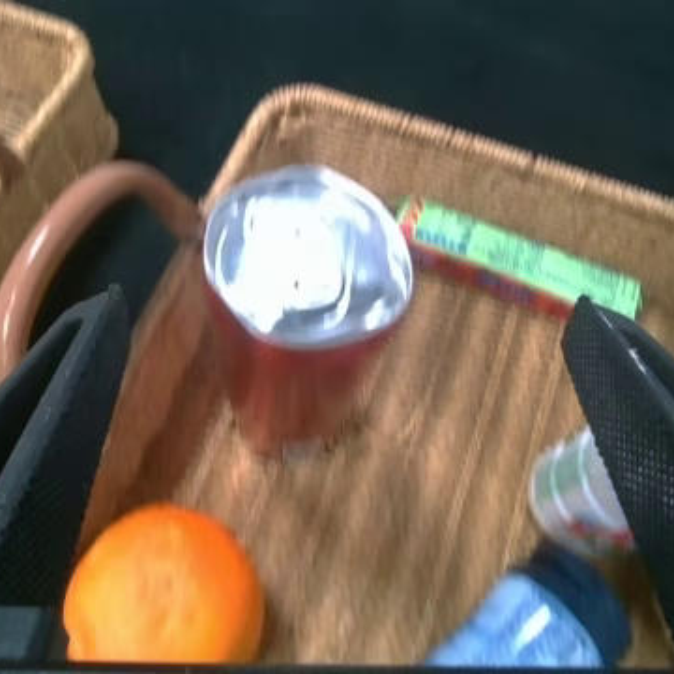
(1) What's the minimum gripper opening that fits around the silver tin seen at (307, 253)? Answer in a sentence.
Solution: Width-wise, the silver tin seen at (307, 253) comes in at 2.0 in.
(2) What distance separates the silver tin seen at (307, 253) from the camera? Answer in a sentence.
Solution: The silver tin seen at (307, 253) sits 6.3 in from the camera.
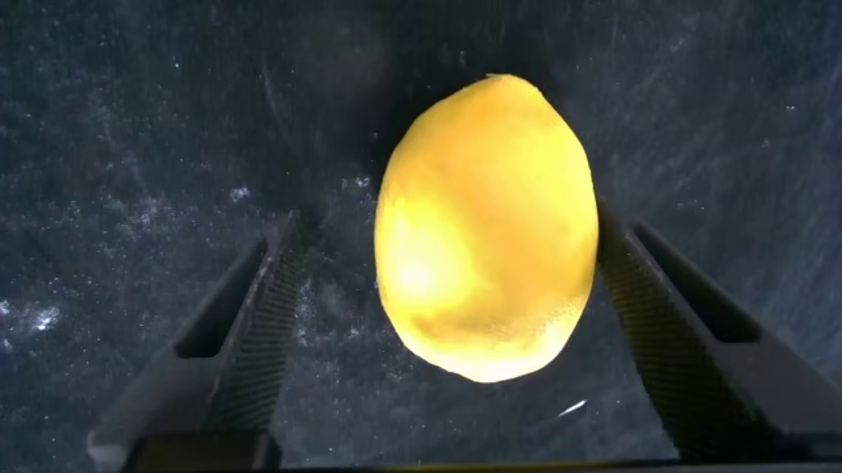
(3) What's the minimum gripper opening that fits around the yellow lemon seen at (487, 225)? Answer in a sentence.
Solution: Width-wise, the yellow lemon seen at (487, 225) comes in at 2.3 in.
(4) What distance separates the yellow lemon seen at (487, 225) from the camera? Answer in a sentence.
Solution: The yellow lemon seen at (487, 225) sits 4.0 in from the camera.
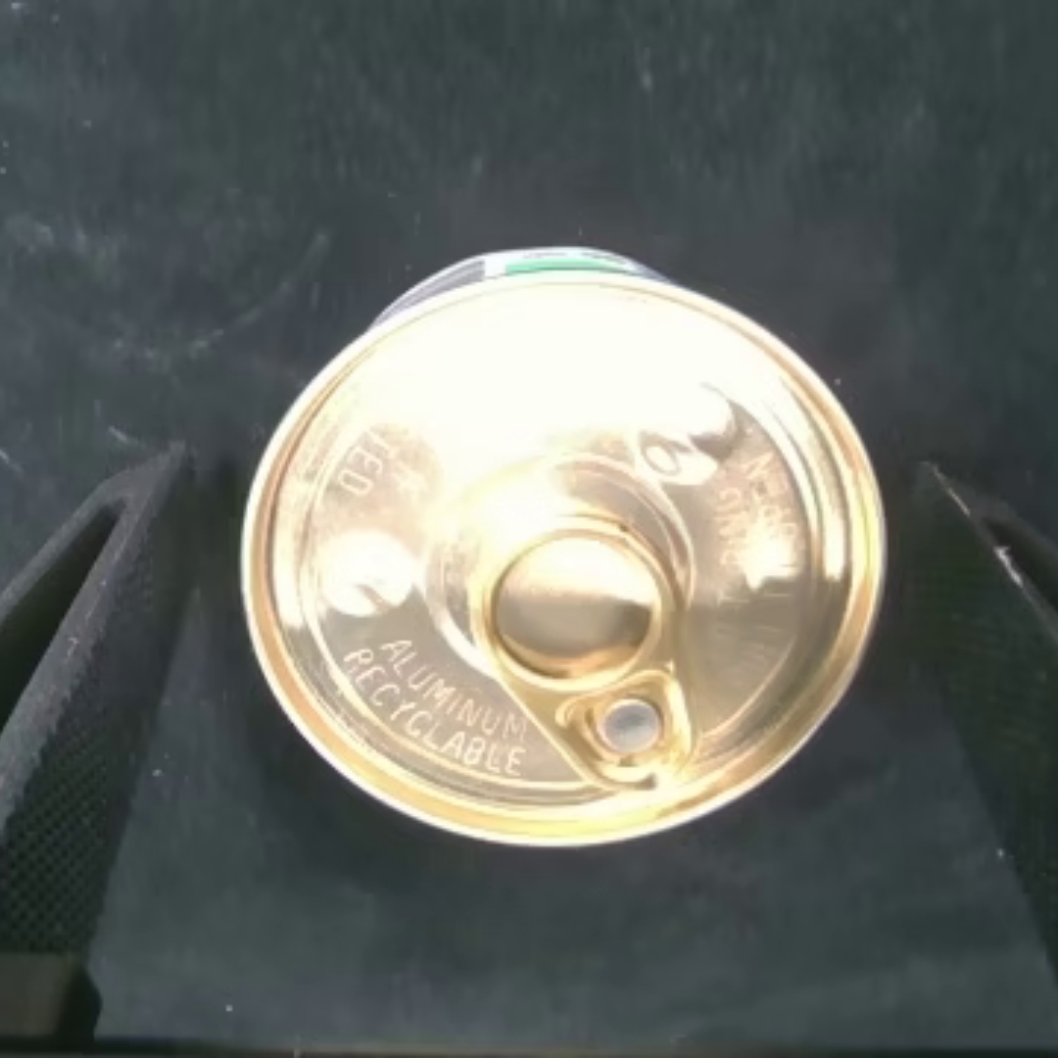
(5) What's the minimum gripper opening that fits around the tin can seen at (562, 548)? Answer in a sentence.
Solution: Width-wise, the tin can seen at (562, 548) comes in at 2.4 in.
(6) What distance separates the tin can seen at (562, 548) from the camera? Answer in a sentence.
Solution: The tin can seen at (562, 548) sits 3.6 in from the camera.
